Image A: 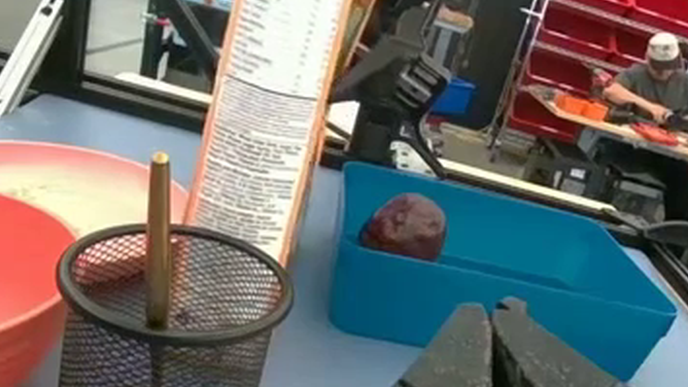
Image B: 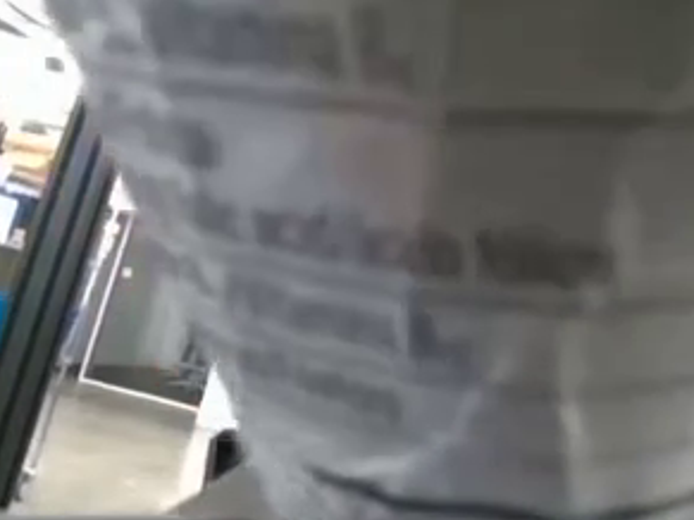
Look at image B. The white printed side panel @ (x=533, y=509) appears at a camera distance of 5.3 centimeters.
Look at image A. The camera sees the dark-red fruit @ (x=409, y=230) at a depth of 51.5 centimeters.
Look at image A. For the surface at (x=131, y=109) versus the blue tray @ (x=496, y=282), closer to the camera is the blue tray @ (x=496, y=282).
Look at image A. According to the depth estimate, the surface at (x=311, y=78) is 29.7 centimeters from the camera.
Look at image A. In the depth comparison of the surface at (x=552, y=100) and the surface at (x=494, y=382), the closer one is the surface at (x=494, y=382).
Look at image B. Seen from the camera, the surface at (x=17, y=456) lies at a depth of 59.1 centimeters.
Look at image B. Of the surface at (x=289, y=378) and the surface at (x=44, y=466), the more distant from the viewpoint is the surface at (x=44, y=466).
